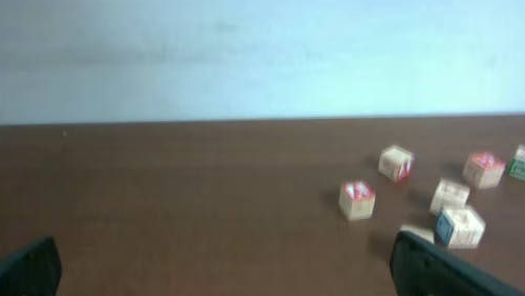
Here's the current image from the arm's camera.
Are the gripper fingertips closer than 200 millimetres to the pale block near x=459, y=225? Yes or no?

no

